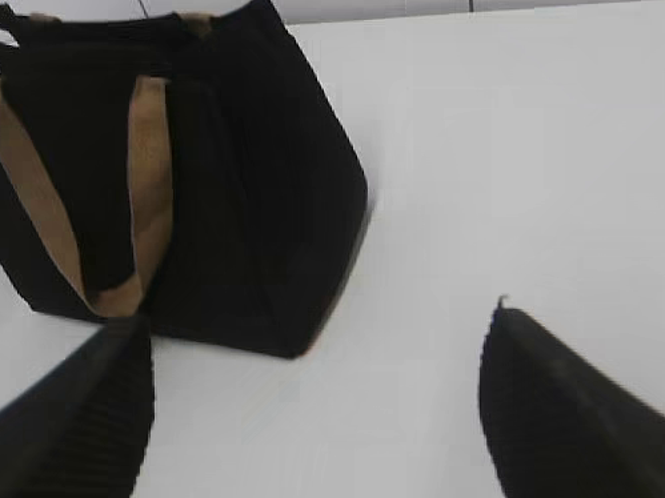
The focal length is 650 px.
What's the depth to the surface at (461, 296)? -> 394 millimeters
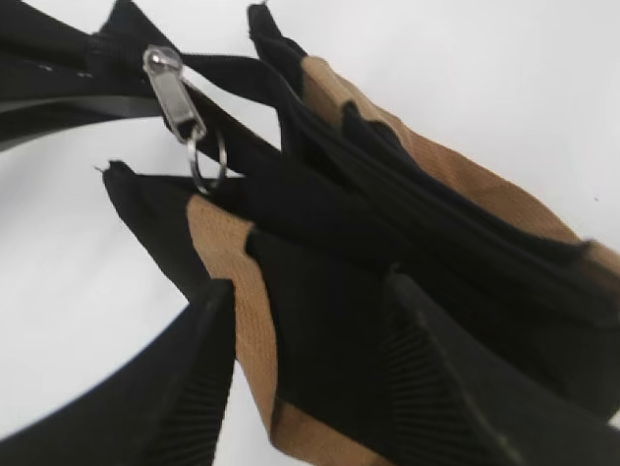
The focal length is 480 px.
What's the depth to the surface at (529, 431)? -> 63 millimeters
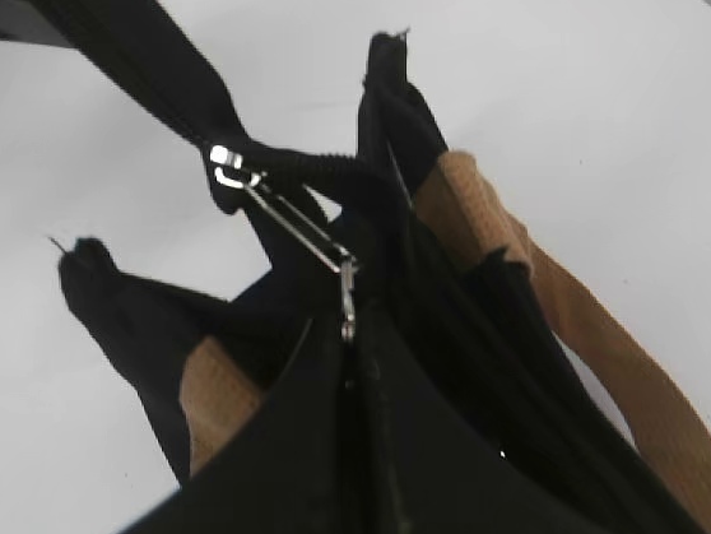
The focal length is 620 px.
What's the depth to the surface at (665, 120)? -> 353 millimeters
